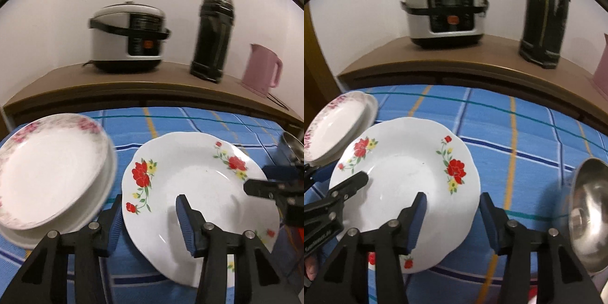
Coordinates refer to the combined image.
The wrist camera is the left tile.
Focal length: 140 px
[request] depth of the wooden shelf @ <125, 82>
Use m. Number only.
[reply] 0.265
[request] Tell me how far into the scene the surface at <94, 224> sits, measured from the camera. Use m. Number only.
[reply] 0.072
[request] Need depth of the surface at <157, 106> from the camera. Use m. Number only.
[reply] 0.284
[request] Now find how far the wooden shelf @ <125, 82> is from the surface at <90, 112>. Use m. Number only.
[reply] 0.094
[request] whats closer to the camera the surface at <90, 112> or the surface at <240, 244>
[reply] surface at <240, 244>
